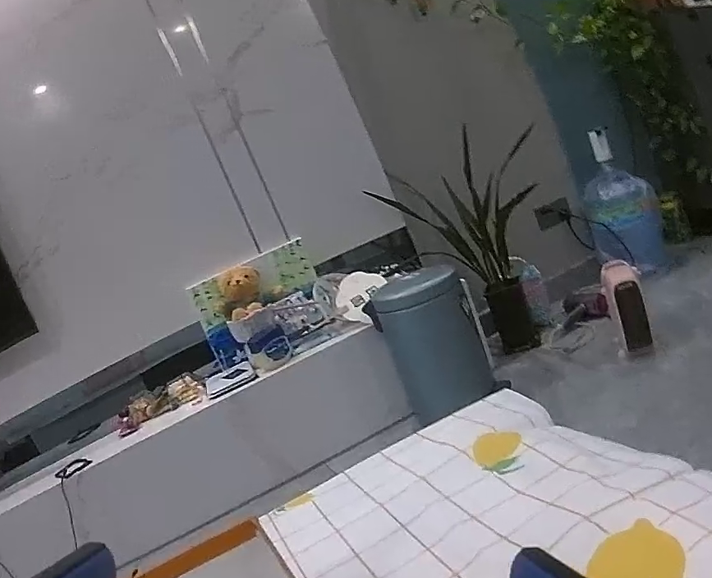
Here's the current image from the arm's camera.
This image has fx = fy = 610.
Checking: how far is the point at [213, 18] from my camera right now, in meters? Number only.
1.784

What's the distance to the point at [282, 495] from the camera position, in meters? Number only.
1.573

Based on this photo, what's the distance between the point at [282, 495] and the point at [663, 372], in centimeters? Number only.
105.2

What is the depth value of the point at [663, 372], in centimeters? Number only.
141.6

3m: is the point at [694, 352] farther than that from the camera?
no

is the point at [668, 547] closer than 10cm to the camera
no

